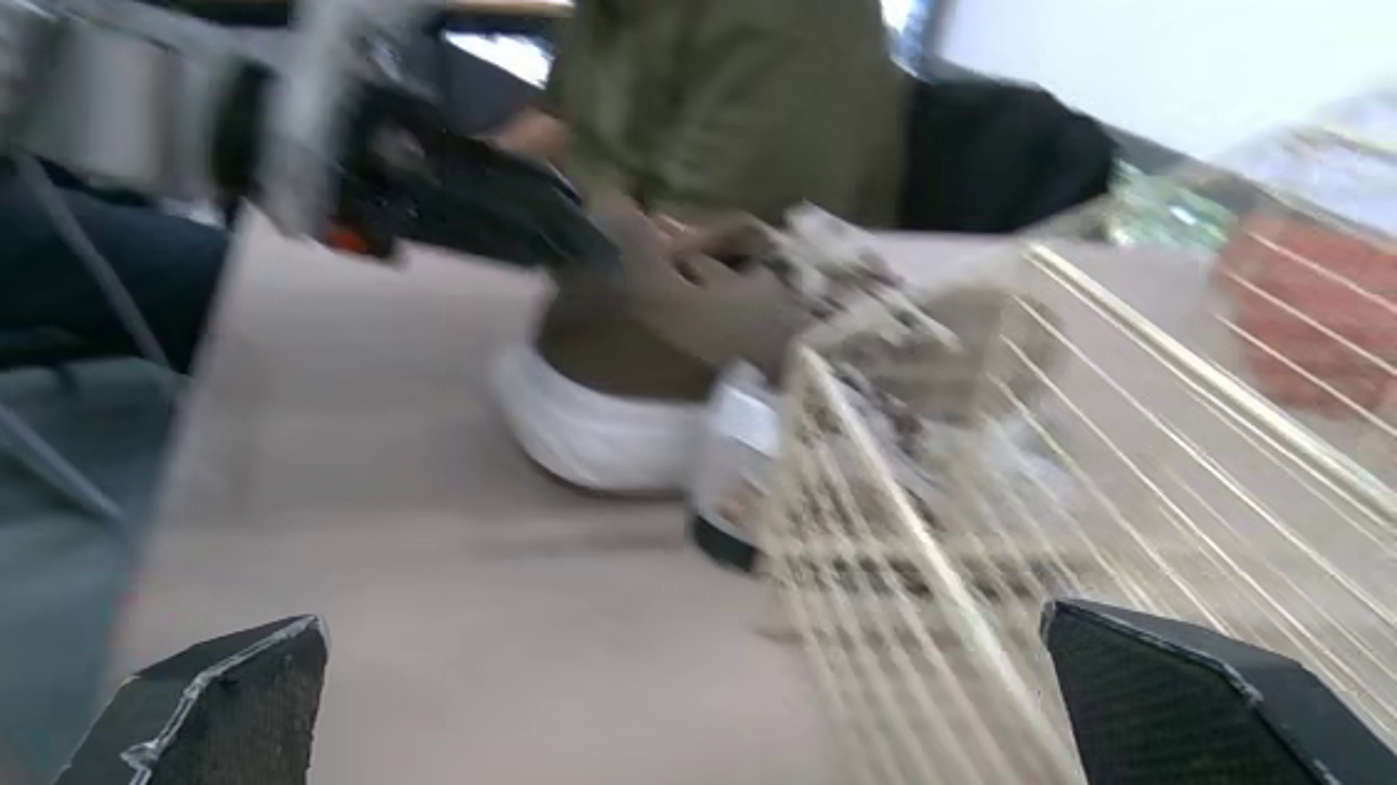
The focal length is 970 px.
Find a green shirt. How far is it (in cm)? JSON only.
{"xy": [729, 85], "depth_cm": 83.0}
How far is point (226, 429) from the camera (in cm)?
39.7
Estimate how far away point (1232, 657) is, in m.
0.075
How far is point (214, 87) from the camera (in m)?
0.317
